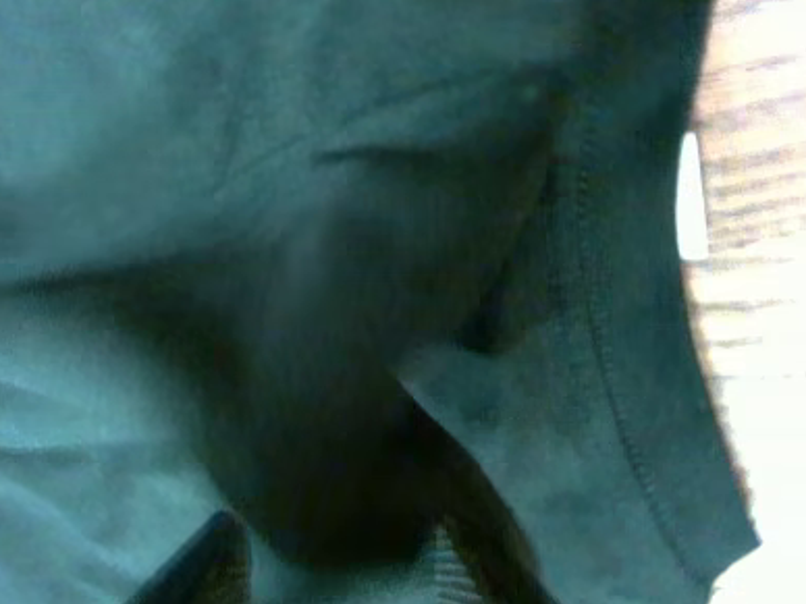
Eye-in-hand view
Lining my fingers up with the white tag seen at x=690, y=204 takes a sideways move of 71 millimetres right.
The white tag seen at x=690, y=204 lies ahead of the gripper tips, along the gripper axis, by 61 millimetres.
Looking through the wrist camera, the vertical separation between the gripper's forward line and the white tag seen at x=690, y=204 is 33 millimetres up.
